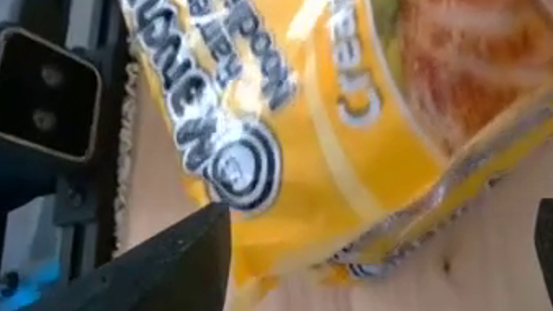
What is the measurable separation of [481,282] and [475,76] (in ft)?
0.205

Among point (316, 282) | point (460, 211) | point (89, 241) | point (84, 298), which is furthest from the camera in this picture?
point (89, 241)

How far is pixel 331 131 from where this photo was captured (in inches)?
4.61

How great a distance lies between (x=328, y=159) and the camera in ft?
0.386

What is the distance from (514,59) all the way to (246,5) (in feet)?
0.212

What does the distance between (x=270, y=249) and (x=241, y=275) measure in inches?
0.55

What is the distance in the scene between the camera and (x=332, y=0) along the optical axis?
11.9 cm

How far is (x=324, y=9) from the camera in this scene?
0.393 feet

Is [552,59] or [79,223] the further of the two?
[79,223]

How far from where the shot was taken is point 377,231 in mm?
123

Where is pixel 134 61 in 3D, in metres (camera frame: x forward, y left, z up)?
(0.251, 0.064, 0.043)

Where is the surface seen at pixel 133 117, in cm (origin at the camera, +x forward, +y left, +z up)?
(23.4, 6.0, 1.7)

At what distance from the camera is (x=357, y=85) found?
11.5 centimetres

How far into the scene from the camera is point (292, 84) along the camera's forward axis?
121 mm

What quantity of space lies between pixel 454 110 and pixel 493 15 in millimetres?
23

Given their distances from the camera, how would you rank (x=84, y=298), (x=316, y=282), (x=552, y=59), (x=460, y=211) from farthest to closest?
(x=316, y=282), (x=460, y=211), (x=552, y=59), (x=84, y=298)

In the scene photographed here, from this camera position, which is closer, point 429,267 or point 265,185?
point 265,185

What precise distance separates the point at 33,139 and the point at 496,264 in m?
0.161

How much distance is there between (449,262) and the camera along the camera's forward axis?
14.9 centimetres

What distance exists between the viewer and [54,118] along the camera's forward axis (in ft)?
0.678

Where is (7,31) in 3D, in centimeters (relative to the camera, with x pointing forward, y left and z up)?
(19.8, 9.5, 4.4)

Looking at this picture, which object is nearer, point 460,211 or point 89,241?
point 460,211

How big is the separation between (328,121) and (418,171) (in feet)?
0.073
